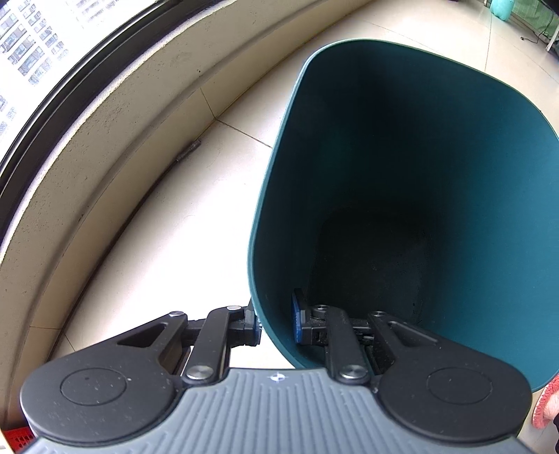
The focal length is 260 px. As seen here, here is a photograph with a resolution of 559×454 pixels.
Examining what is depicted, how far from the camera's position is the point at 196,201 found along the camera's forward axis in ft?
1.564

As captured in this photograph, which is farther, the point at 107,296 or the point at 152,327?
the point at 107,296

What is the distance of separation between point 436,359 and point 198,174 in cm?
49.9

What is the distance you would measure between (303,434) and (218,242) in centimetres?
43.4

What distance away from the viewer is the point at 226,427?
0.043 m

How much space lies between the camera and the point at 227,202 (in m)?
0.473

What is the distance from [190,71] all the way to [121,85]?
122mm

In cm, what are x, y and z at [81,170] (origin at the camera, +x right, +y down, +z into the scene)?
(-29.3, -10.3, 29.5)

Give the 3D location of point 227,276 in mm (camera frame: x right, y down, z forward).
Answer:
(-85, 65, 443)

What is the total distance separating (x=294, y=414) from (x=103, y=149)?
1.355 feet

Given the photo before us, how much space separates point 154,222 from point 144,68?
293 millimetres

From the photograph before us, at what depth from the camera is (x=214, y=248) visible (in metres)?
0.457

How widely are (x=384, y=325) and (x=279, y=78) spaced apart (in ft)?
1.901

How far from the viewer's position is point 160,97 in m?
0.336

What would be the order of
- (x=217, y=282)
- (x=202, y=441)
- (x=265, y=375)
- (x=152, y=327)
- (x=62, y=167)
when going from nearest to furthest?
(x=202, y=441) < (x=265, y=375) < (x=152, y=327) < (x=62, y=167) < (x=217, y=282)

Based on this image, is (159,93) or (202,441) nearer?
(202,441)

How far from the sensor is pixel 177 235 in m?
0.467

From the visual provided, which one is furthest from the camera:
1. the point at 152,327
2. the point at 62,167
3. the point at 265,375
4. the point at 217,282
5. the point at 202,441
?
the point at 217,282

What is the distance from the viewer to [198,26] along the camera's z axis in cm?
29.7

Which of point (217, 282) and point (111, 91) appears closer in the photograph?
point (111, 91)

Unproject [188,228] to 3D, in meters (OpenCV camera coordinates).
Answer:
(-0.165, -0.020, 0.468)

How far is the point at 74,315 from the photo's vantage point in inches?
17.22

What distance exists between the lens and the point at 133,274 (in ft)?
1.487
